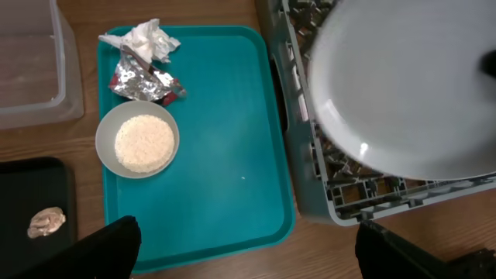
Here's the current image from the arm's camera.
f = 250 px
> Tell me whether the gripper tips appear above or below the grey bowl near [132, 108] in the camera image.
Below
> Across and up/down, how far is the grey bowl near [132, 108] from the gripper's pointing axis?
Left by 18.4 cm, then down by 5.8 cm
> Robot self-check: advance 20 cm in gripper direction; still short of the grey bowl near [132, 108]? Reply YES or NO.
YES
